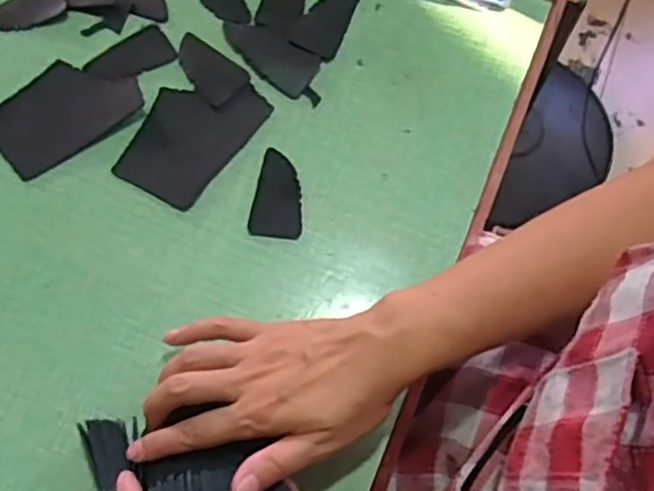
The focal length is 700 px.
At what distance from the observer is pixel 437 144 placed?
1.704 ft

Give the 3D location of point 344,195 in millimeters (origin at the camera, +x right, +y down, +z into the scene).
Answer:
(12, -35, 502)

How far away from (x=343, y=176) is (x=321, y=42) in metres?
0.111

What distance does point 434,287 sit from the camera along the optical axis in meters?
0.398

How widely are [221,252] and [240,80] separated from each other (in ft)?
0.446

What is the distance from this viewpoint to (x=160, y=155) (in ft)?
1.666

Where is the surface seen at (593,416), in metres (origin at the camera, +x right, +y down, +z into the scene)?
(0.108, 0.070, 0.284)

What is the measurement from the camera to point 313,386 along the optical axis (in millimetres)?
384

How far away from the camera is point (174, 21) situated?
550 mm

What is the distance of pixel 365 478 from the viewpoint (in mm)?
428

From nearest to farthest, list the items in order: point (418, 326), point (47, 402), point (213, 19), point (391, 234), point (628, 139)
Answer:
point (418, 326)
point (47, 402)
point (391, 234)
point (213, 19)
point (628, 139)

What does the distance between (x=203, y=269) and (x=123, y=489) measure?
16.0 cm

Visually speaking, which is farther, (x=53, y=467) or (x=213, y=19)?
(x=213, y=19)

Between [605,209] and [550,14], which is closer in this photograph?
[605,209]

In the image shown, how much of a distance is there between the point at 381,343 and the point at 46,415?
223 mm

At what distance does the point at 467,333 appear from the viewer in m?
0.388

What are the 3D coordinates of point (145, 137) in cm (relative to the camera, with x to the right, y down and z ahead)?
(-13.3, -7.8, 51.4)

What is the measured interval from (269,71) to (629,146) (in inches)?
41.76

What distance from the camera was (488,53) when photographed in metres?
0.548

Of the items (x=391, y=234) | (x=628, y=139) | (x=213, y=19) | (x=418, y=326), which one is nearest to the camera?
(x=418, y=326)

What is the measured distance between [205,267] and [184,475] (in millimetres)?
148

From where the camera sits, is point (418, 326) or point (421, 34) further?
point (421, 34)

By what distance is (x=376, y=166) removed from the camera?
0.512 m
